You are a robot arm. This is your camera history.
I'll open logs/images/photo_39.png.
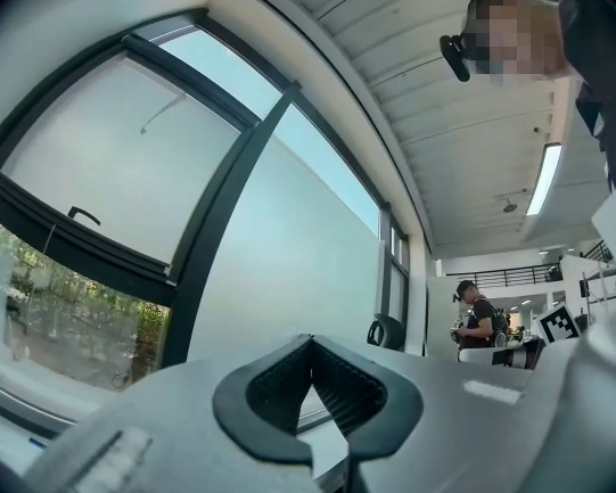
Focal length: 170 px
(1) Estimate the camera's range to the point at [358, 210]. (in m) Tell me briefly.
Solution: The depth of the point at [358, 210] is 1.58 metres.
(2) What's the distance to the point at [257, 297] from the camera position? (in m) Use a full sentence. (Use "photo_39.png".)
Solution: Looking through the camera, the point at [257, 297] is about 0.71 metres away.
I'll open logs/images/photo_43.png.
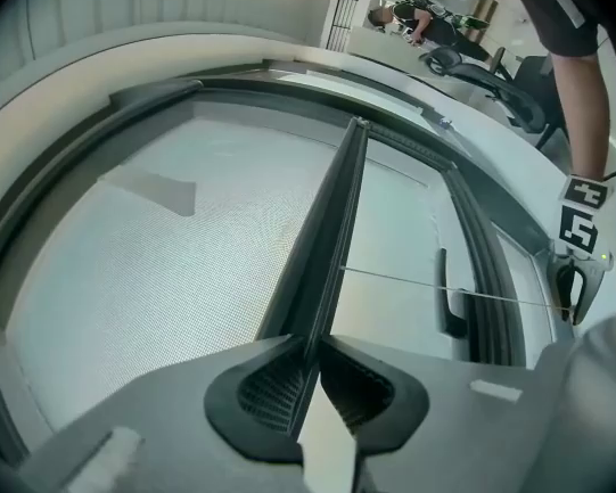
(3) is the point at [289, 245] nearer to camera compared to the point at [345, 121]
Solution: Yes
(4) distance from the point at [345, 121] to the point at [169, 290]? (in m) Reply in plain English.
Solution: Straight-line distance, the point at [345, 121] to the point at [169, 290]: 0.47 metres.
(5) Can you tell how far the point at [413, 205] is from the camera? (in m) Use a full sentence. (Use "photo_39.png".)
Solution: The distance between the lens and the point at [413, 205] is 2.05 metres.
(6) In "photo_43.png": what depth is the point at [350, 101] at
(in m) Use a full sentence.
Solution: Seen from the camera, the point at [350, 101] lies at a depth of 0.35 metres.
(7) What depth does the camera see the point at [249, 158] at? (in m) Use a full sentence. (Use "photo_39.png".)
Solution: The photo places the point at [249, 158] at a depth of 0.65 metres.
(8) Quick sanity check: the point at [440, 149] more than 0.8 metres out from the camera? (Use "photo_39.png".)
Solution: Yes
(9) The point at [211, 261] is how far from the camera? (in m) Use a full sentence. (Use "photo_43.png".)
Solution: The point at [211, 261] appears at a camera distance of 0.19 metres.
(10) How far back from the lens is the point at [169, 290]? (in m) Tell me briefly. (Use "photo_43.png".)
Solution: The point at [169, 290] sits 0.16 metres from the camera.
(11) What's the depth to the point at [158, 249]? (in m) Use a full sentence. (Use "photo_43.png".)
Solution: From the lens, the point at [158, 249] is about 0.18 metres away.
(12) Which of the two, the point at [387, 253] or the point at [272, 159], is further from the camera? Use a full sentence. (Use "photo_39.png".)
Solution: Of the point at [387, 253] and the point at [272, 159], the camera is farther from the point at [387, 253].
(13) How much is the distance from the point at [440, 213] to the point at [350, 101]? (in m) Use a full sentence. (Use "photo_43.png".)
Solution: Measured in 3D, the distance from the point at [440, 213] to the point at [350, 101] is 0.34 metres.
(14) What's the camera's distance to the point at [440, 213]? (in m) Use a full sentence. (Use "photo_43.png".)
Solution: As far as I can tell, the point at [440, 213] is 0.31 metres from the camera.
